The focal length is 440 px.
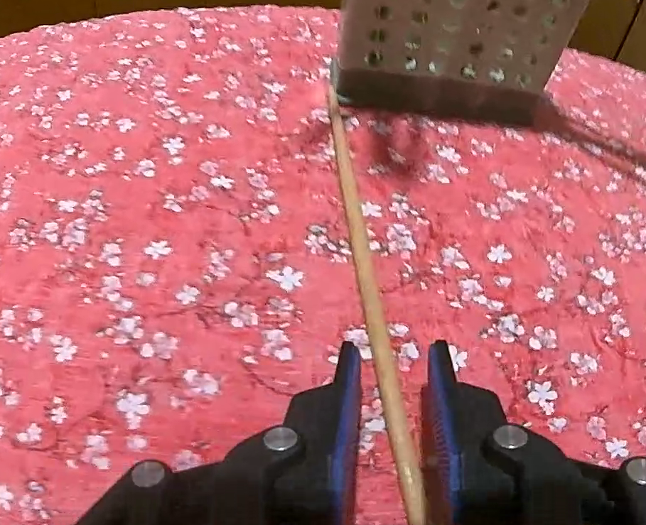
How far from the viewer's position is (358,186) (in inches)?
7.94

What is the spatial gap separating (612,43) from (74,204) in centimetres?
186.9

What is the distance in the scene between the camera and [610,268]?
181 millimetres

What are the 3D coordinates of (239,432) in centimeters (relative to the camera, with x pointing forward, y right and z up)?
(13.4, -2.8, -5.5)

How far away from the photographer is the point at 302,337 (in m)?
0.15

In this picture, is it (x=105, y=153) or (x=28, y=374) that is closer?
(x=28, y=374)

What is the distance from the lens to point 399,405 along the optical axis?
14.1 cm

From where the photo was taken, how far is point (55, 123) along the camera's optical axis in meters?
0.22

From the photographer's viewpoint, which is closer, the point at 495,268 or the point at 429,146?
the point at 495,268

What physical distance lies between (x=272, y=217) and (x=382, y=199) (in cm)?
5.1

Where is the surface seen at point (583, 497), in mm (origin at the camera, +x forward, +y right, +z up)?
(55, 41, -40)

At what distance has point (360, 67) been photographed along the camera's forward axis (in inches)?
8.78

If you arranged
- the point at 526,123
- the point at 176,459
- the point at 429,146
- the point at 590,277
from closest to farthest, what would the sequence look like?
the point at 176,459
the point at 590,277
the point at 429,146
the point at 526,123

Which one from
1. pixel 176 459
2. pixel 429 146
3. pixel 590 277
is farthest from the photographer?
pixel 429 146

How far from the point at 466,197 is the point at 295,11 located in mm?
228

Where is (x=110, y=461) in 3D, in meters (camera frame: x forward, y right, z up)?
(0.123, -0.073, -0.065)

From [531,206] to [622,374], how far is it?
0.315 feet

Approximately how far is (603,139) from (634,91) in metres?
0.14

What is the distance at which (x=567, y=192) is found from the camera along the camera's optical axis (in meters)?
0.21

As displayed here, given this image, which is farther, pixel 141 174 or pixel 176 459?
pixel 141 174

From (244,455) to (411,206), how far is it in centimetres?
15.0

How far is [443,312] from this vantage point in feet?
0.54

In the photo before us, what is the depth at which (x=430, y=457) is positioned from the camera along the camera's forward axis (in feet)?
0.43
